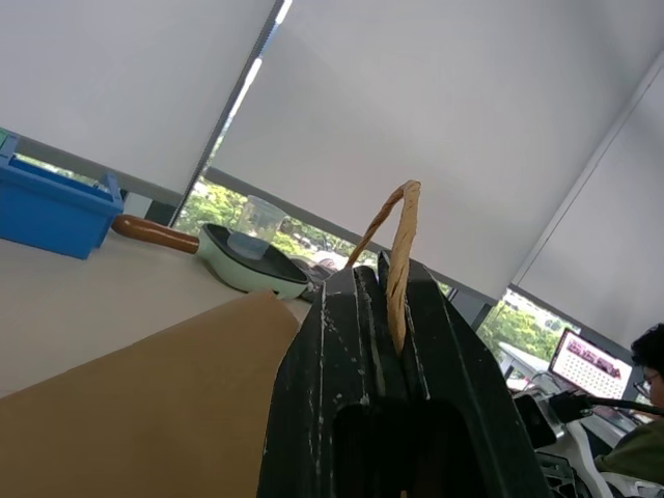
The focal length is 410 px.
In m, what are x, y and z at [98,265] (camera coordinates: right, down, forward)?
(-0.277, 0.017, 0.481)

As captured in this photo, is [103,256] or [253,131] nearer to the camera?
[103,256]

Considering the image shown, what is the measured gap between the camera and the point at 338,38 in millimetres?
897

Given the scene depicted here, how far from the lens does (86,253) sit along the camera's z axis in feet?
1.55

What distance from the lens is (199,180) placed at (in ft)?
2.84

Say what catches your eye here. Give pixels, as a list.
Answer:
- handle (399,249)

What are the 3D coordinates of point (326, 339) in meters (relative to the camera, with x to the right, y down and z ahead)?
(-0.001, 0.013, 0.062)

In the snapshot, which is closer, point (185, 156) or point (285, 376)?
point (285, 376)

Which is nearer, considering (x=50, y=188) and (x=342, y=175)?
(x=50, y=188)

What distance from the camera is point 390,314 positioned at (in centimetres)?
6.6

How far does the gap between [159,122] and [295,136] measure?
0.997 feet

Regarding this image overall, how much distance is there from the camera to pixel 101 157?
0.71 m

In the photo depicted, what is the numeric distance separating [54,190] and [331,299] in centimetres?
46.4

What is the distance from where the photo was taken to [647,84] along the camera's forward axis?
1.47m

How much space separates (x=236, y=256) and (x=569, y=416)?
53.5cm

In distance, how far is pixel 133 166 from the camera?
29.36 inches

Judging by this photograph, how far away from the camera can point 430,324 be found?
64 millimetres

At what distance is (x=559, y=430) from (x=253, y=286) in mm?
476
